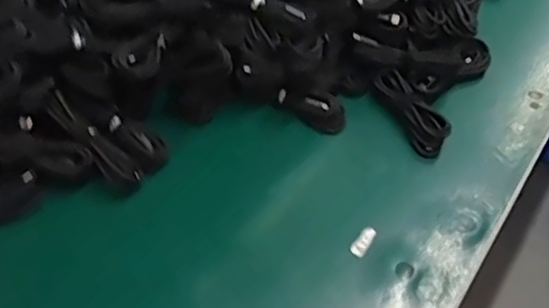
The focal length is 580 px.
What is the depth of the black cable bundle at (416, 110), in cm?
56.2
